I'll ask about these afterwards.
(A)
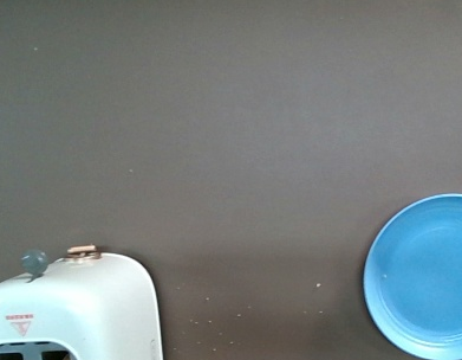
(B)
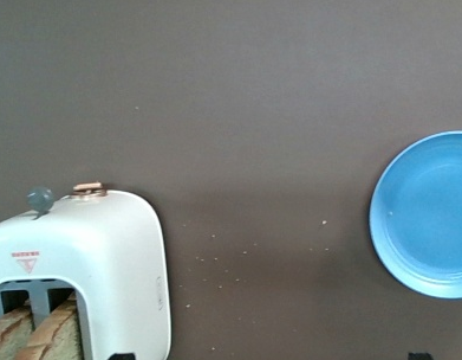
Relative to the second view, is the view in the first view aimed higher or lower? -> higher
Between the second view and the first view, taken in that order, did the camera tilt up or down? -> up
